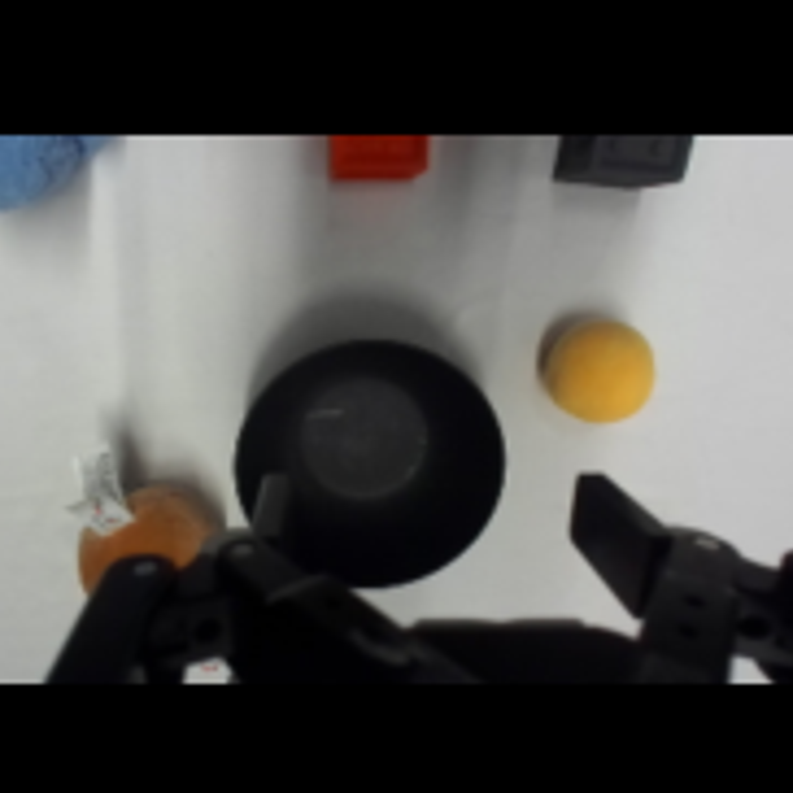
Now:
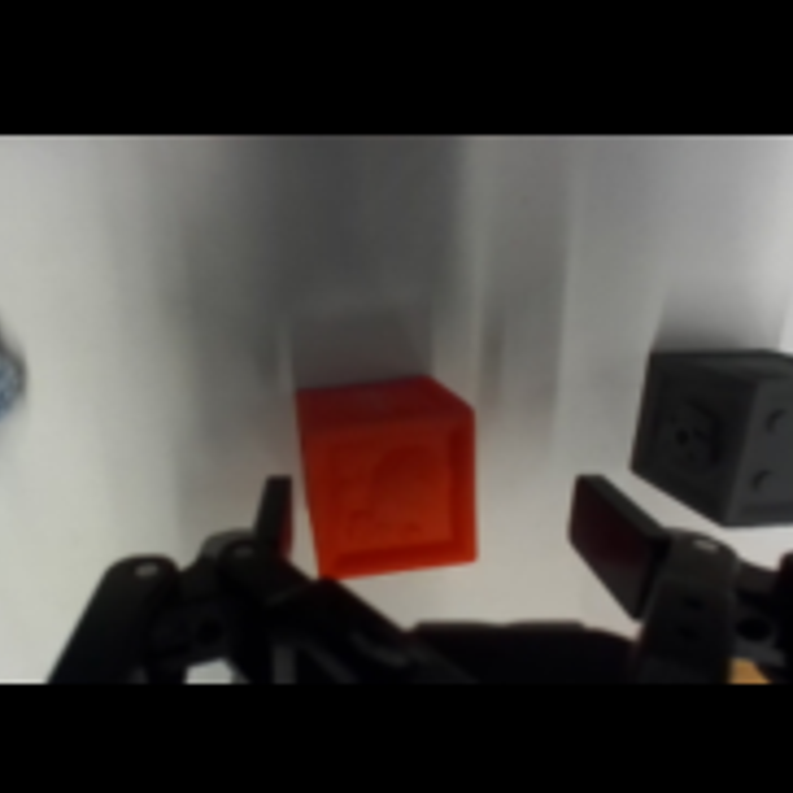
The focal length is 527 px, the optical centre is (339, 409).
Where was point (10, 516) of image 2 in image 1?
[145, 157]
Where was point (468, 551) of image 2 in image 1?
[420, 166]
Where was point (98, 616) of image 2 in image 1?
on the gripper
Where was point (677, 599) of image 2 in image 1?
on the gripper
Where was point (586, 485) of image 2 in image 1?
on the gripper
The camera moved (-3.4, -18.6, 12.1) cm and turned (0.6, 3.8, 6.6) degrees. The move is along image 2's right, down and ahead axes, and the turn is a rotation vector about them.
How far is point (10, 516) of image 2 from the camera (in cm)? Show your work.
Same point in image 1: (145, 157)
Lens distortion: small
Without the rotation = (145, 157) rotated by (-0.6, -3.8, -6.6) degrees = (77, 183)
Disparity in y = 183 - 516 = -333 px
Pixels from centre = 183 - 409 = -226 px
Depth = (focal length * move down - pixels from centre * move ahead) / disparity = (527 * (-18.6) - (-226) * 12.1) / (-333) = (-9802.2 - (-2734.6)) / (-333) = -7067.6 / (-333) = 21.2 cm
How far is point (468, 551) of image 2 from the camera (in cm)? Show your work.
Same point in image 1: (420, 166)
Lens distortion: small
Without the rotation = (420, 166) rotated by (-0.6, -3.8, -6.6) degrees = (357, 169)
Disparity in y = 169 - 551 = -382 px
Pixels from centre = 169 - 409 = -240 px
Depth = (focal length * move down - pixels from centre * move ahead) / disparity = (527 * (-18.6) - (-240) * 12.1) / (-382) = (-9802.2 - (-2904)) / (-382) = -6898.2 / (-382) = 18.1 cm
